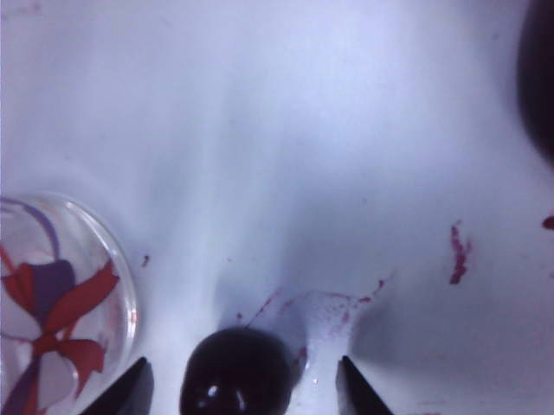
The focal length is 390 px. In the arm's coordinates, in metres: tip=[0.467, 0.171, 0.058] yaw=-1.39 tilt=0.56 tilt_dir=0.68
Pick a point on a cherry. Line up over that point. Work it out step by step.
Cherry: pixel (235, 379)
Where the gripper would land: (261, 341)
Offset right in the picture ≈ -0.004 m
Offset up in the picture ≈ -0.007 m
Picture right, in the arm's axes = (cos(yaw), sin(yaw)) = (cos(-1.39), sin(-1.39)) = (0.180, -0.984)
Picture up, in the arm's axes = (-sin(yaw), cos(yaw)) = (0.984, 0.180)
Move = offset right * picture right + offset up * picture up = -0.004 * (0.180, -0.984) + (-0.007) * (0.984, 0.180) = (-0.008, 0.003) m
New position = tip + move = (0.467, 0.171) + (-0.008, 0.003) = (0.459, 0.174) m
Distance to move = sqrt((-0.008)^2 + 0.003^2) = 0.009 m
Already lined up (within 0.02 m)? 0.009 < 0.02, so yes
